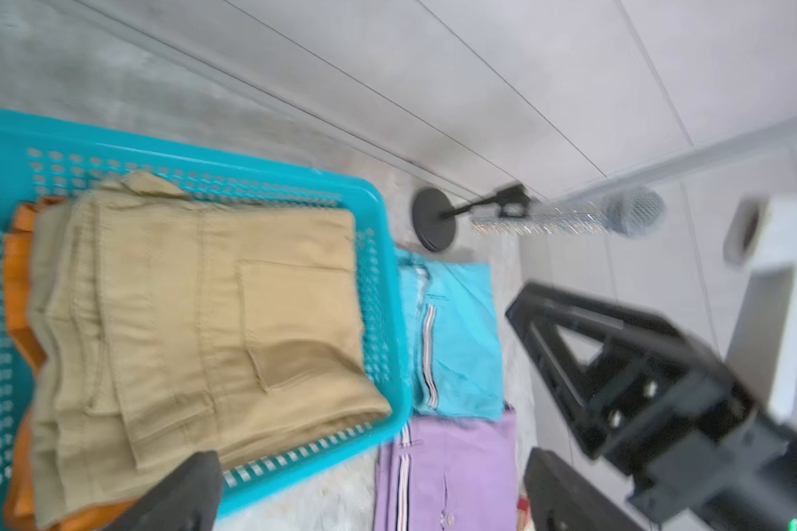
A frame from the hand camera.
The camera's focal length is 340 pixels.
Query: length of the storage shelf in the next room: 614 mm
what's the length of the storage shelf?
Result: The storage shelf is 614 mm long.
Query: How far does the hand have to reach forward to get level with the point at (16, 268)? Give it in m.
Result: 0.151
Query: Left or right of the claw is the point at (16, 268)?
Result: left
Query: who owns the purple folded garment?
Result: Can't tell who owns it from the photo.
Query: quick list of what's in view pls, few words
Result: basket, folded clothes, microphone on stand, gripper
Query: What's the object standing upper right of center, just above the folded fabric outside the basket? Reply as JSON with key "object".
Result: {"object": "microphone on a stand"}
